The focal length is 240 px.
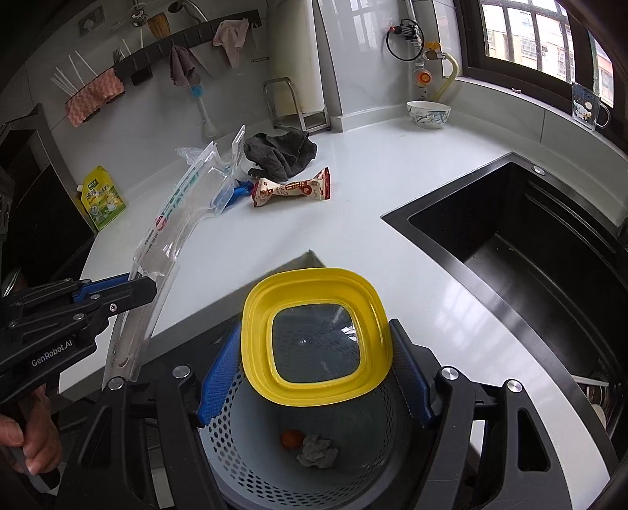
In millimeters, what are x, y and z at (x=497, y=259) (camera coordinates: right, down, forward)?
(411, -18, 430)

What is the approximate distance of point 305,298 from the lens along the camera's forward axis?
0.136 meters

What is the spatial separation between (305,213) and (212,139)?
0.528m

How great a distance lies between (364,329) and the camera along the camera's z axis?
0.118m

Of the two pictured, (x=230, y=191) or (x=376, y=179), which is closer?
(x=230, y=191)

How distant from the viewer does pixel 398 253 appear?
24.2 cm

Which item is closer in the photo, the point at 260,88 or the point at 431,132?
the point at 431,132

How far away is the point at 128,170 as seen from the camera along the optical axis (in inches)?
20.63

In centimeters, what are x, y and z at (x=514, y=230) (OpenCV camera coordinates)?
(46.2, -8.7, 41.3)

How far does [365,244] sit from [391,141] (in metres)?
0.327

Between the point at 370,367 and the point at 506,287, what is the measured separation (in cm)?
46.6

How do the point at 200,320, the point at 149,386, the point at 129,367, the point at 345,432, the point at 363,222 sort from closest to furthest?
the point at 149,386 < the point at 129,367 < the point at 200,320 < the point at 363,222 < the point at 345,432

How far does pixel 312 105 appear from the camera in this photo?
44.6 centimetres

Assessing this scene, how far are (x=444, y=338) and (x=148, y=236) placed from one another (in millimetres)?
235

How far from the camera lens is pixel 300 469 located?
0.318 meters

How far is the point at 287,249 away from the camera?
0.277 m

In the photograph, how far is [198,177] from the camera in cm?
15.6

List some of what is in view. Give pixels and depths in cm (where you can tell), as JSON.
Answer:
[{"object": "red snack wrapper", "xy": [291, 190], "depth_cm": 33.1}, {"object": "bin", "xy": [251, 451], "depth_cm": 28.8}, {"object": "green-yellow pouch", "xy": [104, 202]}, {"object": "black sink", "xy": [530, 251]}, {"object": "crumpled paper ball", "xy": [317, 451], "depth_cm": 35.3}, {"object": "bowl", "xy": [428, 114], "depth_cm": 44.0}]
